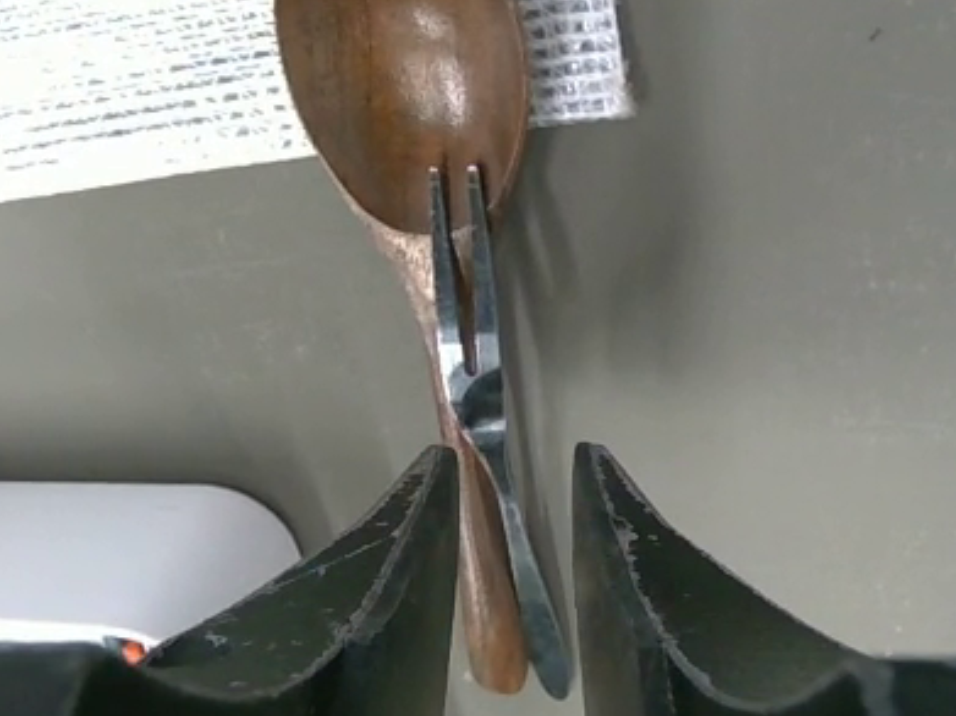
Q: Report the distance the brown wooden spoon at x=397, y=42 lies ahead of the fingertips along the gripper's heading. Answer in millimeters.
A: 31
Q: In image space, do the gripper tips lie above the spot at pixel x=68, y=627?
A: yes
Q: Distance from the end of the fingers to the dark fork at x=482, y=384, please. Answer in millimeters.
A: 15
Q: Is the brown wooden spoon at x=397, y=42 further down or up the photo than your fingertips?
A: up
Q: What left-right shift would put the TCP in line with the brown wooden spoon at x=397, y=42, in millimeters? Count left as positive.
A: 15
